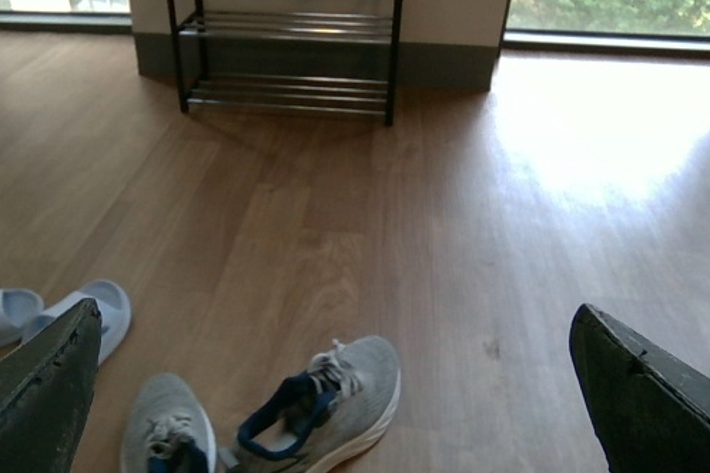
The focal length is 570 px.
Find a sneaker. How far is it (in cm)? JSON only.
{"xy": [328, 412], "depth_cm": 54.3}
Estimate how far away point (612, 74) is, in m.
1.49
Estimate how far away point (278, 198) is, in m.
0.99
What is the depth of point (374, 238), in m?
0.90
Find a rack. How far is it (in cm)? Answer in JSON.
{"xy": [230, 96], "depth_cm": 132.3}
